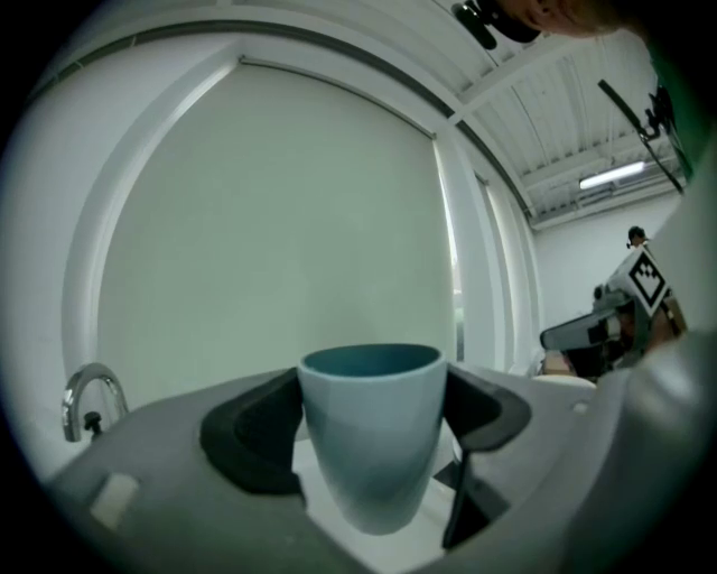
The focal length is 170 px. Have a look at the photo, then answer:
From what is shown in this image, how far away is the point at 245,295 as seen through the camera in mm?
402

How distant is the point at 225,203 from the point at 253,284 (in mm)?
270

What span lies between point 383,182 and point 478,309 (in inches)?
37.67

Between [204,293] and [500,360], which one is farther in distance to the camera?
[500,360]

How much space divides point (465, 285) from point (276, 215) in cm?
113.8

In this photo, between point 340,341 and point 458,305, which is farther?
point 458,305

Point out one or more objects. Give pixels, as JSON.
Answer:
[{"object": "cup", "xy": [370, 472]}]

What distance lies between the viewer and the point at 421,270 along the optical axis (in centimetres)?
76.6

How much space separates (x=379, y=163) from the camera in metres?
0.77

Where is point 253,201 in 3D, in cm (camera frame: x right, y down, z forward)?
(-33.7, -26.3, 44.4)

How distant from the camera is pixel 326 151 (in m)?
0.61

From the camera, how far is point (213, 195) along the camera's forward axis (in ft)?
1.25

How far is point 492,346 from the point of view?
88.2 cm

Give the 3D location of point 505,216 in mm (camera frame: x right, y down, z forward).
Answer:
(1814, -864, 1664)

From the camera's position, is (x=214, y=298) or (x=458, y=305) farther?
(x=458, y=305)

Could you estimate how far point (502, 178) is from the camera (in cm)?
189.3

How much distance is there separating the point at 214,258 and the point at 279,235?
197 millimetres

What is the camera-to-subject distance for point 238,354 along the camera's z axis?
0.37 meters
